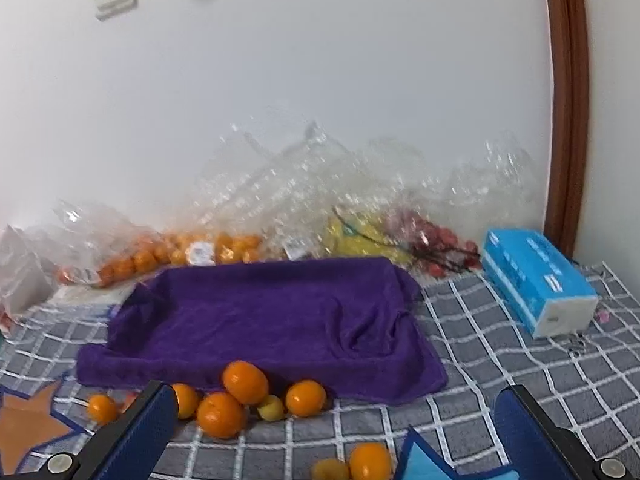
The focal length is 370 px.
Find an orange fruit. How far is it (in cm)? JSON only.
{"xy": [243, 379], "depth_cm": 29.8}
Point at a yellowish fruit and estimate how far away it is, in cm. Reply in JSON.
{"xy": [330, 474], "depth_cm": 24.3}
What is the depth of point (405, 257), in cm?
52.2
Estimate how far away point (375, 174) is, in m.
0.51
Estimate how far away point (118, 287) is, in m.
0.55
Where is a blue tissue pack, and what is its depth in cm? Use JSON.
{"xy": [546, 294], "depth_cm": 34.7}
